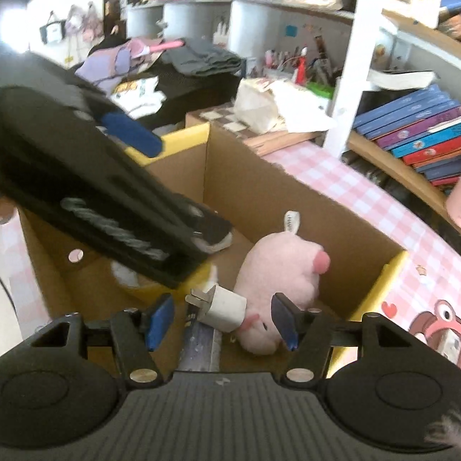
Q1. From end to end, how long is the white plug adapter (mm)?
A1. 47 millimetres

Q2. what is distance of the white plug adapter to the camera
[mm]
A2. 193 millimetres

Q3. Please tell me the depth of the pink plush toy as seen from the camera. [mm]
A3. 209 millimetres

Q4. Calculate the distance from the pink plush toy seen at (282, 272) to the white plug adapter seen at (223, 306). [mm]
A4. 55 millimetres

